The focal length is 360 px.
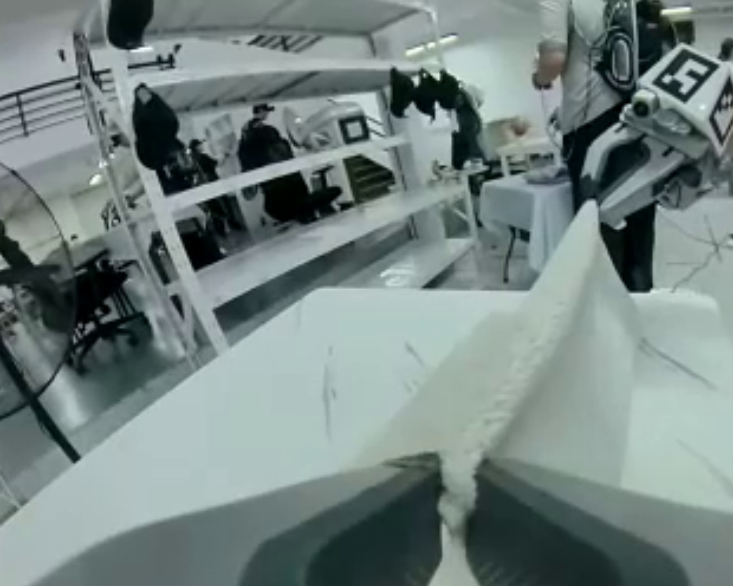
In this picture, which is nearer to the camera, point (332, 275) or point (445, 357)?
point (445, 357)

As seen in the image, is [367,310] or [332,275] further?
[332,275]

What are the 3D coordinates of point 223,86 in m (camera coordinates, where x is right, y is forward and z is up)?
(-0.668, 1.467, 0.904)

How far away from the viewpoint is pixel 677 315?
31.4cm

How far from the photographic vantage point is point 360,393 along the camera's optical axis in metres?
0.399

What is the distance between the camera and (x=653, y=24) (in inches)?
32.92

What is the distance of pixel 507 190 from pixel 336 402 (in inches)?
65.21

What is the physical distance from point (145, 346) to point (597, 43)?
284.7 centimetres

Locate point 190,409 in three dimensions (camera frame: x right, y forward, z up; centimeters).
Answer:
(-24.4, 47.2, -15.7)

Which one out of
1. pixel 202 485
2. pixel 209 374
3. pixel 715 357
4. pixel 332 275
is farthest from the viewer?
pixel 332 275

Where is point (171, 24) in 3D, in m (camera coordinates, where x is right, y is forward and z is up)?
(-1.015, 1.460, 1.276)

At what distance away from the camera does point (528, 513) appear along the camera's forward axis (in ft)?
0.238

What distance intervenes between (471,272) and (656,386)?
2.305m

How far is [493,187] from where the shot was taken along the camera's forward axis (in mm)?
1863

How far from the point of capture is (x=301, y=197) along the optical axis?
3.113 metres

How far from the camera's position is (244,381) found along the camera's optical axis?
501 millimetres

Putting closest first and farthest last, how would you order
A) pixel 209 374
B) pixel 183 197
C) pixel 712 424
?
pixel 712 424 → pixel 209 374 → pixel 183 197

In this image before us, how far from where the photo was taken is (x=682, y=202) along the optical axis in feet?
0.937

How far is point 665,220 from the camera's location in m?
2.234

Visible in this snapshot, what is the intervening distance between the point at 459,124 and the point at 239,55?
4.864m

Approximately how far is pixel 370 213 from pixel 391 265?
1.760ft

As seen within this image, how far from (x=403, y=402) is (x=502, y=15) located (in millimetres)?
6365

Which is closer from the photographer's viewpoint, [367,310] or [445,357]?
[445,357]
